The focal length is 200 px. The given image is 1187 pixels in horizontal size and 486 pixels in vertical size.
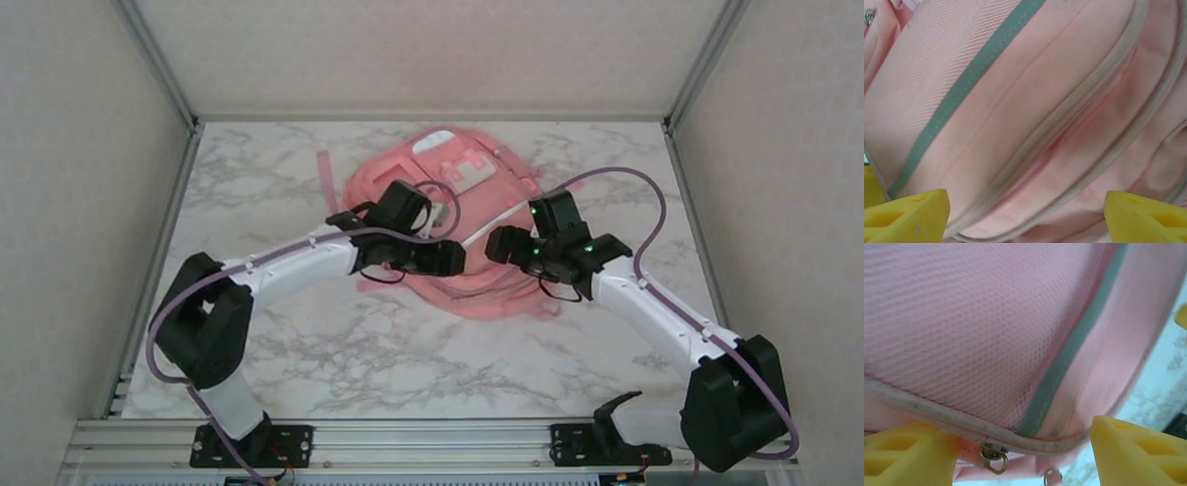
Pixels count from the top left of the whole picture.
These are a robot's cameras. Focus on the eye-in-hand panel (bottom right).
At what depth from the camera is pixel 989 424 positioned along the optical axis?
0.239ft

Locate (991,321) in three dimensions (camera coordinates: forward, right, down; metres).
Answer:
(0.070, -0.012, -0.015)

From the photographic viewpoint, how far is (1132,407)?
317mm

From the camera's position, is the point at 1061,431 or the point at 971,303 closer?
the point at 971,303

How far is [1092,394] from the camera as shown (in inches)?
4.16

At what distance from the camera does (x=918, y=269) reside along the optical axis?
0.197ft

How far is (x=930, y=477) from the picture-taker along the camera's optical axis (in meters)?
0.067

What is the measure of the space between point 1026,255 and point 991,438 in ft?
0.233

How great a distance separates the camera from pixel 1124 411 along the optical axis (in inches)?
12.09

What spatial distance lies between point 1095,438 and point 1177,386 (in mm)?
417

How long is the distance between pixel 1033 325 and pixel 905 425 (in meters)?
0.064

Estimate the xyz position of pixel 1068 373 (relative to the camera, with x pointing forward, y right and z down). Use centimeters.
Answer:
(8.8, 2.0, 0.4)

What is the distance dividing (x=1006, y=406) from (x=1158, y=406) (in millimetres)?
389

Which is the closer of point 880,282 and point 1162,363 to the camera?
point 880,282

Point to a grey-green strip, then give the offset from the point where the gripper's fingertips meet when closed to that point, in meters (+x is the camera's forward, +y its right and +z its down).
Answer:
[1066,365], offset (-0.009, 0.017, -0.030)

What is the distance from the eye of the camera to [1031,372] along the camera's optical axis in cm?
8.1

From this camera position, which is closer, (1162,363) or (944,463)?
(944,463)

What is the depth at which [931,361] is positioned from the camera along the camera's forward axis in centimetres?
6.2
